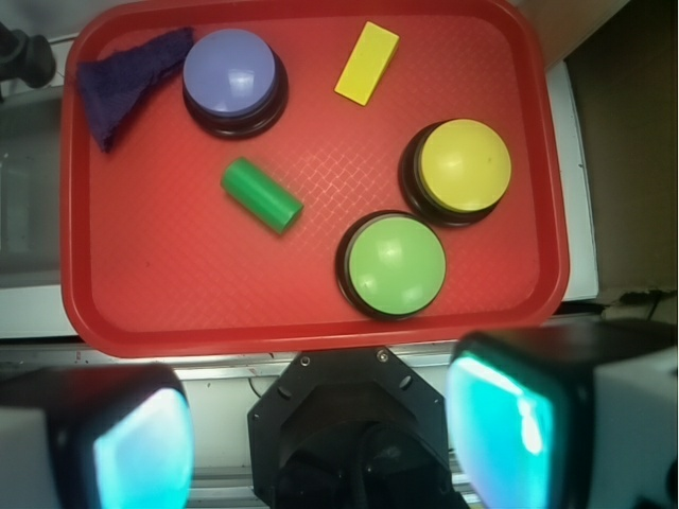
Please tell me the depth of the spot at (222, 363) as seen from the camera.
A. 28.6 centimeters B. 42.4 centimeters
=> A.
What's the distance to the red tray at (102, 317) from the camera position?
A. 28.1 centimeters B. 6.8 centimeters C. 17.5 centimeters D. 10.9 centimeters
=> A.
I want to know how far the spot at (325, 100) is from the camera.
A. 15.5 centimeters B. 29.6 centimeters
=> B.
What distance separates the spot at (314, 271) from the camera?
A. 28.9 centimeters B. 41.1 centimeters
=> A.
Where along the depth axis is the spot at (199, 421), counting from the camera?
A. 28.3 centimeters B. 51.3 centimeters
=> A.
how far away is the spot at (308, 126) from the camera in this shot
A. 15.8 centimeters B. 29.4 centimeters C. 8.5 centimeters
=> B.
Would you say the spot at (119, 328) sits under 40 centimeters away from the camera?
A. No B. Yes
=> B.
